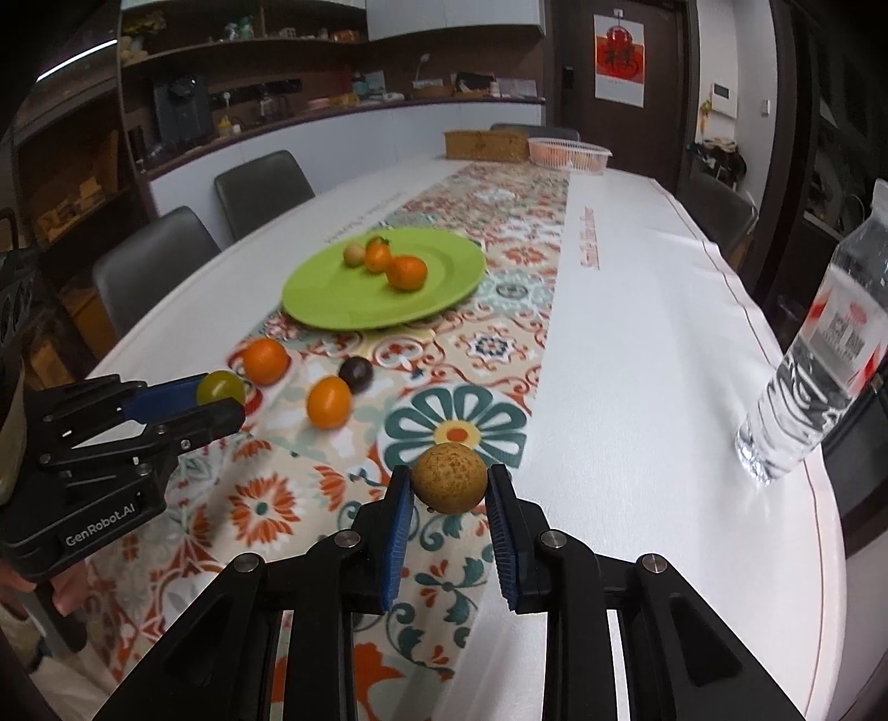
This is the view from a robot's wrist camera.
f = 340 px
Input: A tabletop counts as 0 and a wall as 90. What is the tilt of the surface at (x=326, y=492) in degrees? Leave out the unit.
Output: 0
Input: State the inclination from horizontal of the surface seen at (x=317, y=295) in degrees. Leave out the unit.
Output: 19
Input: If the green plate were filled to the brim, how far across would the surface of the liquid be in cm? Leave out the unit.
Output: 19.3
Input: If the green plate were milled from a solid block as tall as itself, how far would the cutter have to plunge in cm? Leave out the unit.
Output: 1.7
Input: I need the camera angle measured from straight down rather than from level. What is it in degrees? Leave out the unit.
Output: 48
